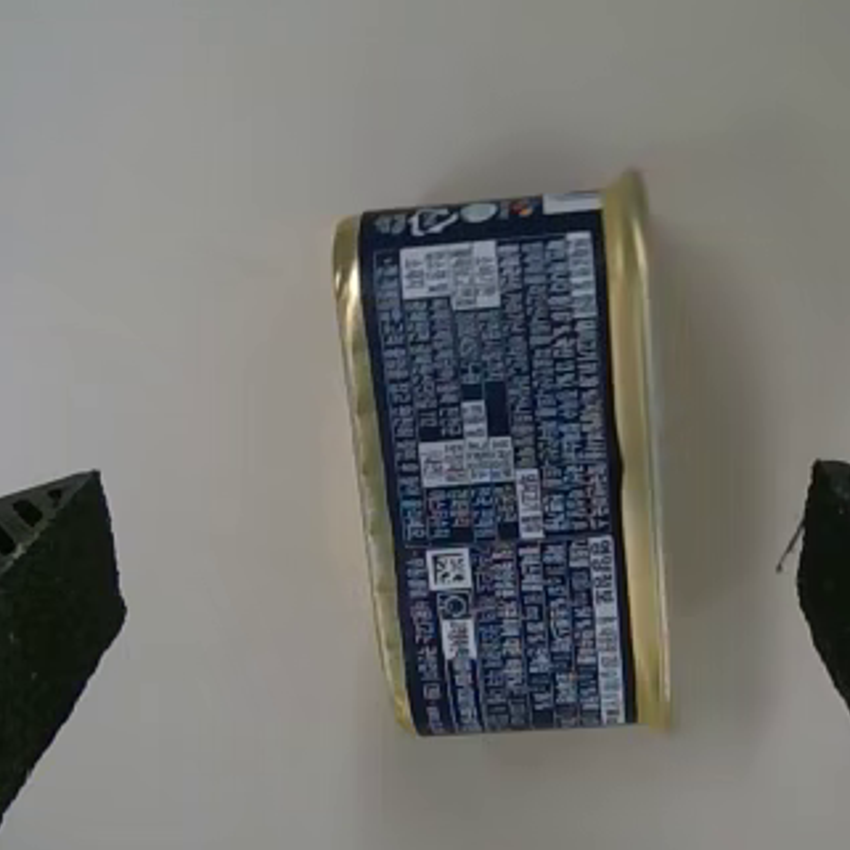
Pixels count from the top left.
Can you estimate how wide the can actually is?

4.9 cm

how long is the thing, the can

8.9 cm

